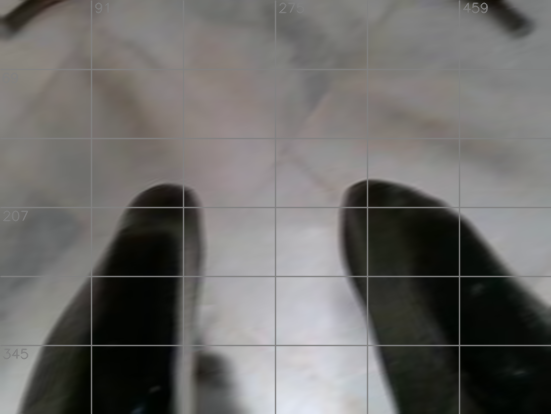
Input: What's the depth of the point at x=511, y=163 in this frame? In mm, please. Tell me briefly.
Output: Depth: 710mm.
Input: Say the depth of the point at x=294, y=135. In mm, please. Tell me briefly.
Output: Its depth is about 682mm.
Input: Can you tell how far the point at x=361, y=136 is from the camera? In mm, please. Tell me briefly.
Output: The depth is 691mm.
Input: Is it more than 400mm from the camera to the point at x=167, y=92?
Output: Yes
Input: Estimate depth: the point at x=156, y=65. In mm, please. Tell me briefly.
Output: About 672mm.
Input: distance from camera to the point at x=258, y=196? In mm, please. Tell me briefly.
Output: About 671mm from the camera.
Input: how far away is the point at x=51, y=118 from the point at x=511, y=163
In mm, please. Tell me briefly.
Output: Around 546mm.
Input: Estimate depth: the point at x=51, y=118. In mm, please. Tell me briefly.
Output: Close to 649mm.
